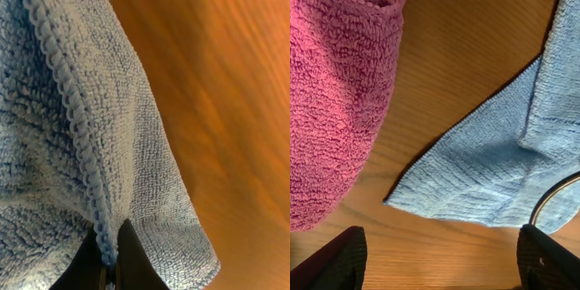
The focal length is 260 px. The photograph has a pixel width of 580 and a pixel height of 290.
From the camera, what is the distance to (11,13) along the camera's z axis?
0.090 m

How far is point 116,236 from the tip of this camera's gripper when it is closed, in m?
0.018

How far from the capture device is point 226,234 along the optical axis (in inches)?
8.60

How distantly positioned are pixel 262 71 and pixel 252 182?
87mm

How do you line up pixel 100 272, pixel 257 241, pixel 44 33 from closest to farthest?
1. pixel 100 272
2. pixel 44 33
3. pixel 257 241

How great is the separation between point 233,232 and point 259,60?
0.135 metres

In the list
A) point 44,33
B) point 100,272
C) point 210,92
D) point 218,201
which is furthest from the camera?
point 218,201

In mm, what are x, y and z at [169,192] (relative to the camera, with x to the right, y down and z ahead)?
(13, 27, 153)

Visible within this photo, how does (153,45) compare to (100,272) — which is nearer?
(100,272)

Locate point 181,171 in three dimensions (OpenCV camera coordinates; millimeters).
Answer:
(22, 17, 170)

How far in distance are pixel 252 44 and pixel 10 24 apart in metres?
0.154

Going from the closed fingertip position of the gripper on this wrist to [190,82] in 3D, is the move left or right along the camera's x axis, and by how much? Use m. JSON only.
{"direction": "right", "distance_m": 0.039}

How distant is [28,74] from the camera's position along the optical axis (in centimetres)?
9.5

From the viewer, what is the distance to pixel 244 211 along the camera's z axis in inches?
8.95

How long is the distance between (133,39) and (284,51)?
138mm

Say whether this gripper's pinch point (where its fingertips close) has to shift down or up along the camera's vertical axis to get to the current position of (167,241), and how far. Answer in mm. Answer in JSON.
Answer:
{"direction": "down", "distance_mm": 23}

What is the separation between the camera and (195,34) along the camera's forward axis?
5.97 inches

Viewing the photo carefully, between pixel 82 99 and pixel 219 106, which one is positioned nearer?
pixel 82 99

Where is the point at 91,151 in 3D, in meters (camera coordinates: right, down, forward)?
(-0.019, 0.002, 0.091)

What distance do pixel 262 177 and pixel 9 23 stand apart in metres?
0.216

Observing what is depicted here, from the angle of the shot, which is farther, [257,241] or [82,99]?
[257,241]

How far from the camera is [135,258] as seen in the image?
0.065 meters

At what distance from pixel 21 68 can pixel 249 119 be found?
0.534ft

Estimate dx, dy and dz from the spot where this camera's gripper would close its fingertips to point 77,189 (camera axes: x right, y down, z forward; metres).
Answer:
(-0.014, -0.017, 0.007)

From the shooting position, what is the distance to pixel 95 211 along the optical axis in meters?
0.088

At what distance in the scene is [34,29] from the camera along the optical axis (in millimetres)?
91

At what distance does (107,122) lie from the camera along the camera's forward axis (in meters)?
0.098
